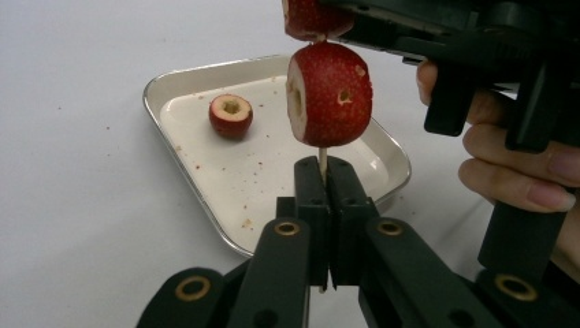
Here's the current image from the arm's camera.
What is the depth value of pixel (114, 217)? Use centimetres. Roughly 15 cm
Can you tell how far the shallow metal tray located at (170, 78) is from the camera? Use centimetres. Roughly 20 cm
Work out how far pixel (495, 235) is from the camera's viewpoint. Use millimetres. Roughly 133 mm
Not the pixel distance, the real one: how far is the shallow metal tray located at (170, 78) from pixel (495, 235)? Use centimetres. Roughly 21 cm
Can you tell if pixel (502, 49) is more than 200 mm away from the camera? No
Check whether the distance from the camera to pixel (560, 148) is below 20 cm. Yes
